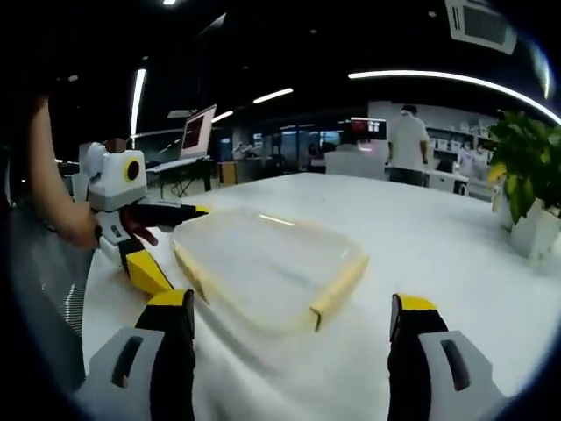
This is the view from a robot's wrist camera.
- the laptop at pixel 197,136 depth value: 773mm
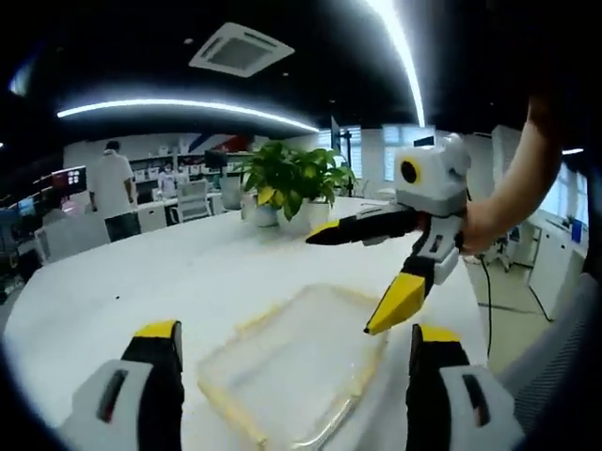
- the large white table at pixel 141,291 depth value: 309mm
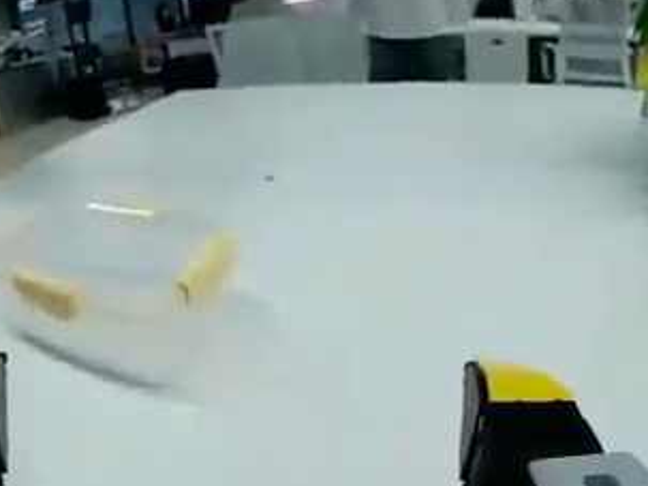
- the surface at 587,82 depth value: 2330mm
